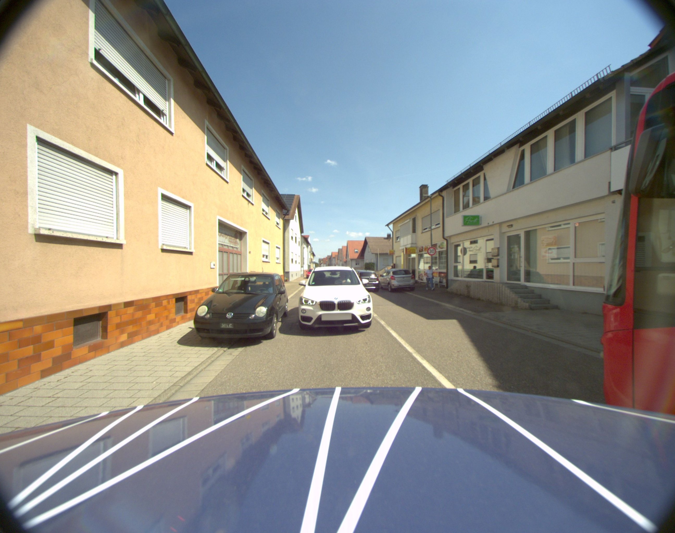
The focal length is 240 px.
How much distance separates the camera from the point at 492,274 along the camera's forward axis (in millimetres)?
11866

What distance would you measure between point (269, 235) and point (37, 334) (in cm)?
1380

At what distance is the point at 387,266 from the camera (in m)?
35.6

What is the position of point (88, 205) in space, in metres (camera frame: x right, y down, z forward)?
(-4.18, -1.06, 3.97)

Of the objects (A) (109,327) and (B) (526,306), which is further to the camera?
(B) (526,306)

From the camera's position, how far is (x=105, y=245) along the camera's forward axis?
14.0 ft

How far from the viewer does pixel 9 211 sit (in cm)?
293

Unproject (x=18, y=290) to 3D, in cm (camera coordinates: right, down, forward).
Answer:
(-406, 28, 301)

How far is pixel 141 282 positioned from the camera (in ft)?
16.5

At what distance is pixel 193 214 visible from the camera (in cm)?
699

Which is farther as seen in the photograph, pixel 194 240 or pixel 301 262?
pixel 301 262

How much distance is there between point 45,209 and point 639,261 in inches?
497

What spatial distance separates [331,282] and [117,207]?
613 centimetres

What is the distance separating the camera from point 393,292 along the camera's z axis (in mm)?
16113

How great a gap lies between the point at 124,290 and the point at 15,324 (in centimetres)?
165

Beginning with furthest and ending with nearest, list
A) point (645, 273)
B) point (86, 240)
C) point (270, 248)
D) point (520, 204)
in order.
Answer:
point (270, 248) > point (520, 204) > point (645, 273) > point (86, 240)

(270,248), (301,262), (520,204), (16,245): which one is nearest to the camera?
(16,245)

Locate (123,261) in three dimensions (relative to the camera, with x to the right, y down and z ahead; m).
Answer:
(-4.16, -0.15, 4.57)

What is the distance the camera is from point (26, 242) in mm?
3079

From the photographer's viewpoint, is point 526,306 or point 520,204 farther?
point 520,204

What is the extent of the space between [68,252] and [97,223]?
0.75 m

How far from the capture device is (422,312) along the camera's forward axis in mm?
9011

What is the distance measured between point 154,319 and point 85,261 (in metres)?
1.88
